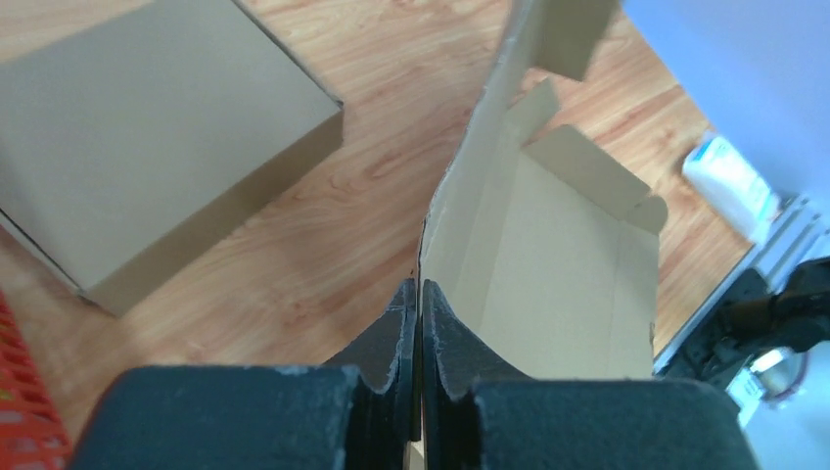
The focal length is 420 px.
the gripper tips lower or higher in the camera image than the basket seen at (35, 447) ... Higher
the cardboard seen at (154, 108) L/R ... Left
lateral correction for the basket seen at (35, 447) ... Left
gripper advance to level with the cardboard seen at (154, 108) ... 0.220 m
